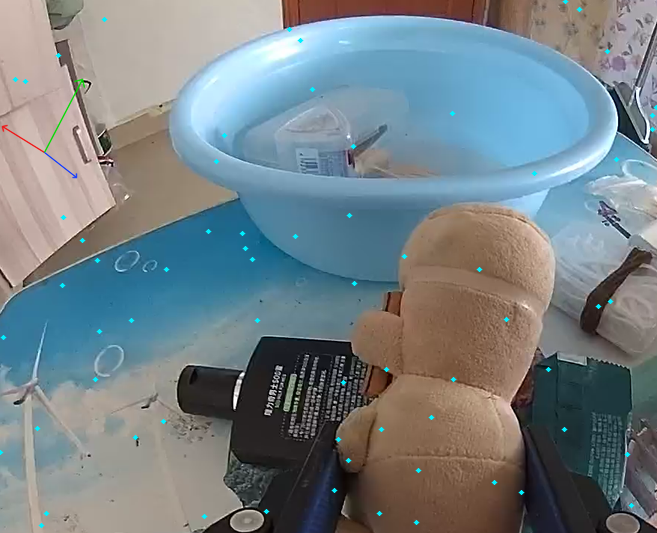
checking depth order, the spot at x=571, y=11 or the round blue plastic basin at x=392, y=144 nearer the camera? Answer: Pretty sure it's the round blue plastic basin at x=392, y=144.
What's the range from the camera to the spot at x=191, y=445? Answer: About 19.8cm.
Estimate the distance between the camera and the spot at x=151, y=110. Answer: Approximately 150.3cm.
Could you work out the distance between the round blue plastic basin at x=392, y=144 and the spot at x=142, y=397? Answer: Roughly 23.7cm in a straight line.
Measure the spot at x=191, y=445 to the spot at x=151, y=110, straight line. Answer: It comes to 156.6cm.
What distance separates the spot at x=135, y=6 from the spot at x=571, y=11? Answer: 153.0cm
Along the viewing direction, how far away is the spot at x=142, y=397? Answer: 22.0cm.
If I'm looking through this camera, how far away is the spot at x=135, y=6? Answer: It's 122.6cm away.
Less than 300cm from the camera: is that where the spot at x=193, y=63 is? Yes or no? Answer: Yes
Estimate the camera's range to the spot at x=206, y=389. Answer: 19.3cm from the camera.
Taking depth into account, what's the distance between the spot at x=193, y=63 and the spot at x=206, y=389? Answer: Looks like 154.3cm.
